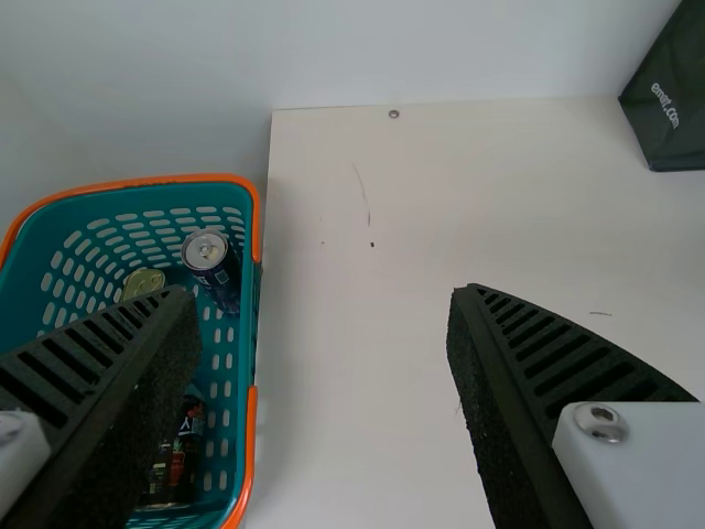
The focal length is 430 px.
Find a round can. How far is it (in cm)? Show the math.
Location: (212, 259)
Edge pixels: (200, 284), (237, 257)
Size in pixels = √((237 - 200)² + (284 - 257)²) = 46 px
Physical size ≈ 5.2 cm
Depth = focal length × physical size / size in pixels = 430 × 5.2 / 46 = 48.6 cm
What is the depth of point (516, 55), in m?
0.538
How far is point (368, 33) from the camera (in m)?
0.505
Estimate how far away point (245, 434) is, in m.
0.348
